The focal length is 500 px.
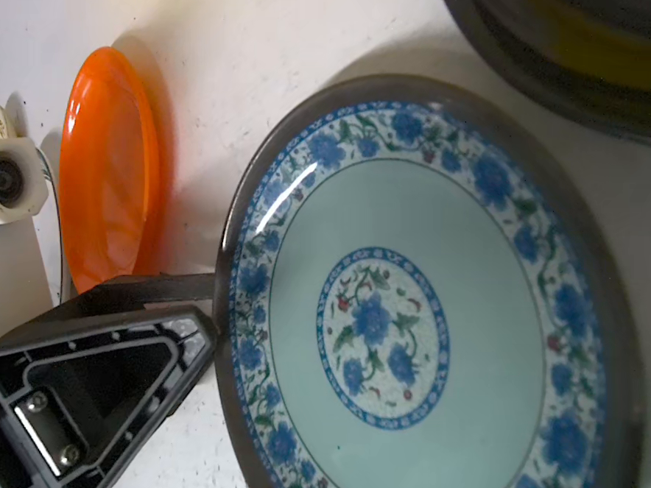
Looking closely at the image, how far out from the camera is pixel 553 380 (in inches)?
4.84

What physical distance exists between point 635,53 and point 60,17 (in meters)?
0.44

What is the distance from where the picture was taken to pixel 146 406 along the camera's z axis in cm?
16.9

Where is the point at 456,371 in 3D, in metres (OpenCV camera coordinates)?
(0.036, 0.033, 0.143)

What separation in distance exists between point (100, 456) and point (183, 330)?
0.05 m

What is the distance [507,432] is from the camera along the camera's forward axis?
0.13 metres

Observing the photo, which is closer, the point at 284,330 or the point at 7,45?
the point at 284,330

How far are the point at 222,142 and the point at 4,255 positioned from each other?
0.335 feet

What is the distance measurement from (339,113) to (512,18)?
0.06 metres

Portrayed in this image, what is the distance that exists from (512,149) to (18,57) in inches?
22.02

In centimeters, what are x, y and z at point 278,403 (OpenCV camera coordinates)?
(-1.9, 5.8, 19.3)

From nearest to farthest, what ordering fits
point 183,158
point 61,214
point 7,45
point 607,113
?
1. point 607,113
2. point 183,158
3. point 61,214
4. point 7,45

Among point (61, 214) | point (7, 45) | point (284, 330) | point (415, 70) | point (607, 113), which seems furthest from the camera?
point (7, 45)

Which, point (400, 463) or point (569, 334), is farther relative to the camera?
point (400, 463)

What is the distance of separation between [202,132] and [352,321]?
4.96 inches

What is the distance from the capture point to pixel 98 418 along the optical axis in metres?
0.17

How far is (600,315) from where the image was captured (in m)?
0.11

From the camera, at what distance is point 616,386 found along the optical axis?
0.11 meters

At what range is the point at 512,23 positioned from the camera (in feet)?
0.38

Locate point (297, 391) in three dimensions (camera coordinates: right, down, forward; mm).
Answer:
(-11, 52, 188)

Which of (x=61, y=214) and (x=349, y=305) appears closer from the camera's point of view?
(x=349, y=305)

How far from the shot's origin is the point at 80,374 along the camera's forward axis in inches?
6.89

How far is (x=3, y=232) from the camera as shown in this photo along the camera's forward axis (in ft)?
0.64
